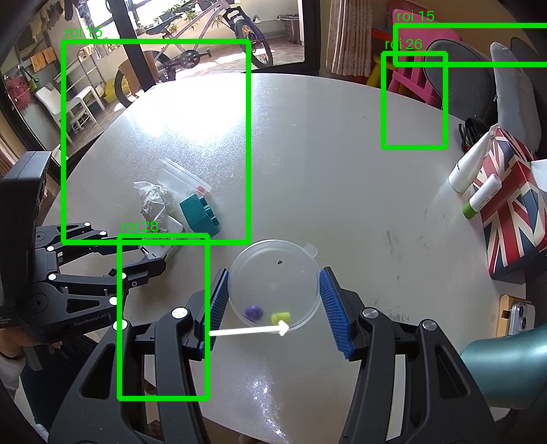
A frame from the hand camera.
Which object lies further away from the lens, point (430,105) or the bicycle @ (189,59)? I think the bicycle @ (189,59).
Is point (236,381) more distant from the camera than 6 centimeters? yes
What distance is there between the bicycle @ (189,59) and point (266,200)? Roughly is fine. Roughly 152 centimeters in a straight line.
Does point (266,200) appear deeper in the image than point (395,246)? yes
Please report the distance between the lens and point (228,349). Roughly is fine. Estimated at 15 centimeters.
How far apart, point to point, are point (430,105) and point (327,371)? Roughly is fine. approx 106 centimeters
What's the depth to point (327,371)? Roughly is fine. Point (327,371) sits about 13 centimeters away.
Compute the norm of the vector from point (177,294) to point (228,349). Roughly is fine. Approximately 7 centimeters.
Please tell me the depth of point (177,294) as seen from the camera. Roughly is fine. 17 centimeters from the camera.
